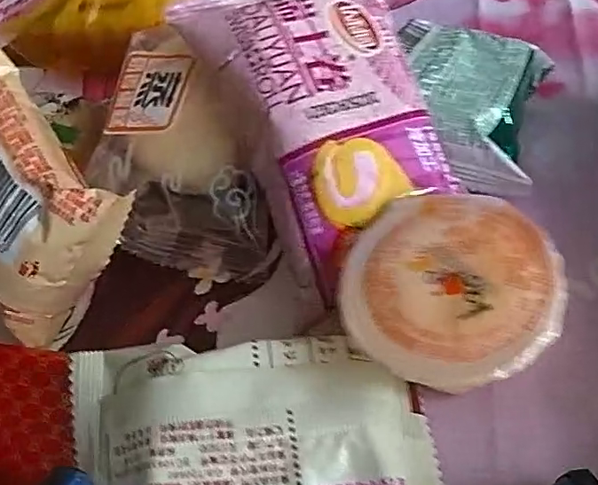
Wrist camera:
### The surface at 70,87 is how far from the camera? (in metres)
0.245 metres

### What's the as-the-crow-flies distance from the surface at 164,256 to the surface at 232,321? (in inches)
1.2 inches

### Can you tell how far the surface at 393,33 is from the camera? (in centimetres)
14.1 centimetres

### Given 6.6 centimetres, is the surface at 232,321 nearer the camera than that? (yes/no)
No

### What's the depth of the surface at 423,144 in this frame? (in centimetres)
13.4 centimetres

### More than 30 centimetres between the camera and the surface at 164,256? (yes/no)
No

